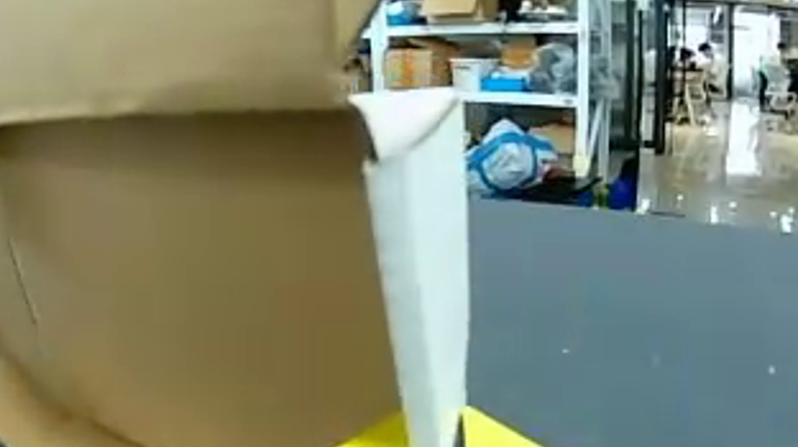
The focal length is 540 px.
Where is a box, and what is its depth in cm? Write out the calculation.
Position in the image: (446, 1)
Edge pixels: (423, 5), (497, 5)
Apparent size = 497 - 423 = 74 px
Actual size: about 38.2 cm
Depth = focal length * actual size / apparent size = 540 * 38.2 / 74 = 278.8 cm
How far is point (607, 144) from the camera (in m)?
2.782
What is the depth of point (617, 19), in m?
2.740
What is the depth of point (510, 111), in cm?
282.7
